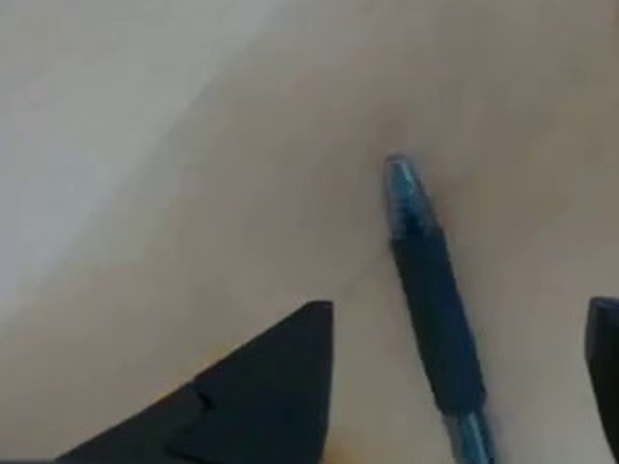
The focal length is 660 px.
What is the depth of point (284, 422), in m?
0.077
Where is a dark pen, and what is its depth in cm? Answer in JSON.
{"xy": [436, 328], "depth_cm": 13.1}
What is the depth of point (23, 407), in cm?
14.1
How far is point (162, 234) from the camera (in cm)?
13.1
